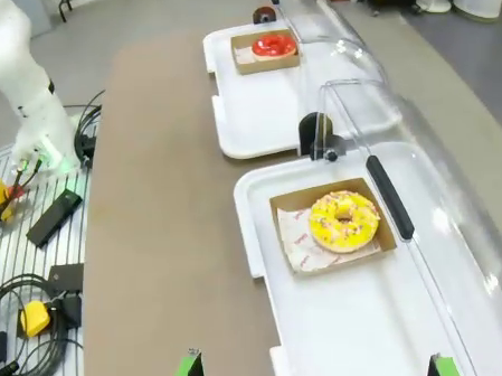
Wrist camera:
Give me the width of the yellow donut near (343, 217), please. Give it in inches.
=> 3.6 inches
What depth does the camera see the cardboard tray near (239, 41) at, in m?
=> 0.838 meters
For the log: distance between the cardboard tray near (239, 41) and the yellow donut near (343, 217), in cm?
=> 54.4 centimeters
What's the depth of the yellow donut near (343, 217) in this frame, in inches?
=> 22.1 inches
